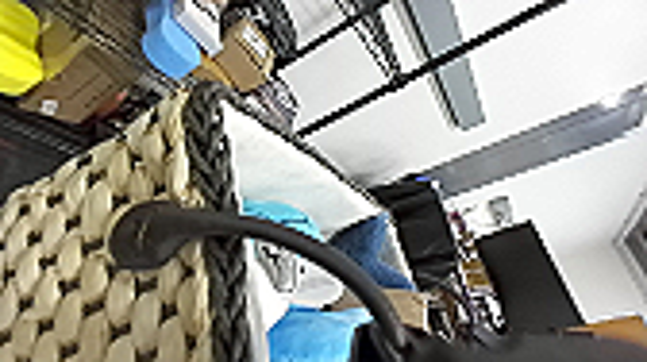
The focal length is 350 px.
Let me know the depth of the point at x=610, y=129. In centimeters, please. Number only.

190

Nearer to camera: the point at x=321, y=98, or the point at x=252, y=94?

point at x=252, y=94

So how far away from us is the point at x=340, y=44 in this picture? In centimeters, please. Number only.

125

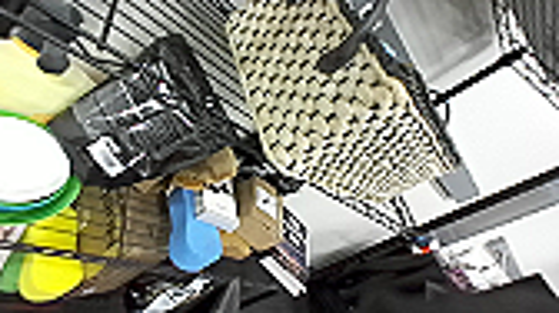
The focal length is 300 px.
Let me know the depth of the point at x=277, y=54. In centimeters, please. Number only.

38

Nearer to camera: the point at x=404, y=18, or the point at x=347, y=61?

point at x=347, y=61

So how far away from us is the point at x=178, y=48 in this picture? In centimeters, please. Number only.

55

